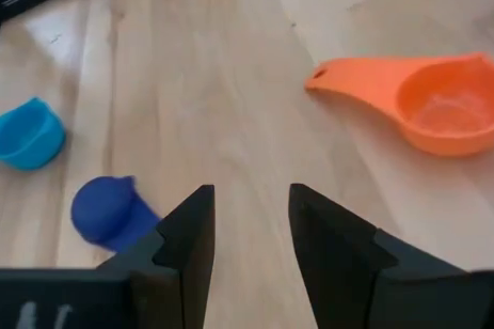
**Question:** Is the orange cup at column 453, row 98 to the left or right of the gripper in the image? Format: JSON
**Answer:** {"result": "right"}

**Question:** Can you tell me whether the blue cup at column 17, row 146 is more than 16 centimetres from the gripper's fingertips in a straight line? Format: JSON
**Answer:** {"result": true}

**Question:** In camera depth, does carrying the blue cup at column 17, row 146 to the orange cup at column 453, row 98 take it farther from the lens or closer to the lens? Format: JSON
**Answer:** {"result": "closer"}

